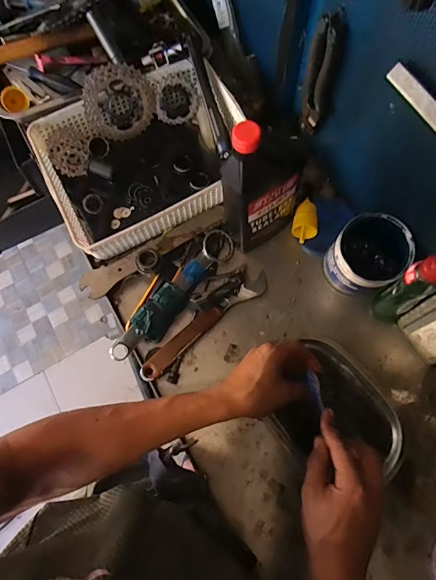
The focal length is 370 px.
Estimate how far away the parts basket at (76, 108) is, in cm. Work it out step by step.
Opposite edges: (52, 198), (243, 112)
True span ≈ 35.2 cm
Span in the image = √((243 − 52)² + (198 − 112)²) = 209 px
Distance from the camera = focal length × true span / span in the image = 370 × 35.2 / 209 = 62.3 cm
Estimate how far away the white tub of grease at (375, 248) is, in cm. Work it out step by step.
Opposite edges: (323, 257), (415, 256)
True span ≈ 13.8 cm
Span in the image = √((415 − 323)² + (257 − 256)²) = 92 px
Distance from the camera = focal length × true span / span in the image = 370 × 13.8 / 92 = 55.5 cm
